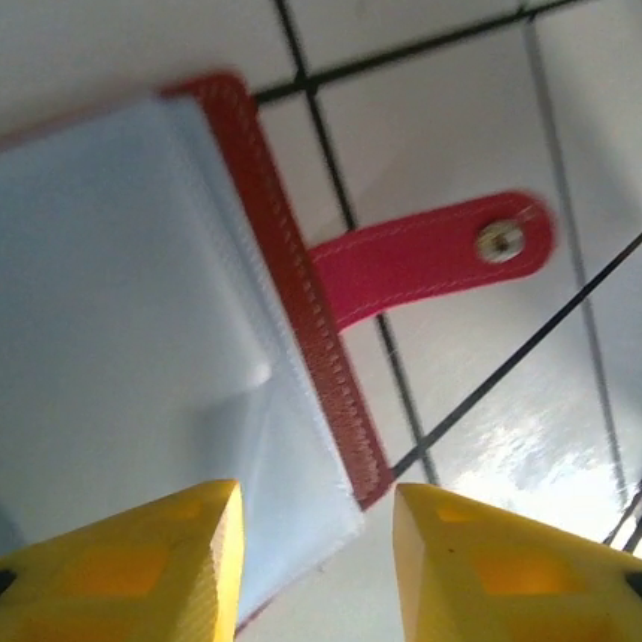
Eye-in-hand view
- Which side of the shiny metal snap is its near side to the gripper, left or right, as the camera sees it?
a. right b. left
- b. left
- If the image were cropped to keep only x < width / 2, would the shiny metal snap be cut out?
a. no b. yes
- b. yes
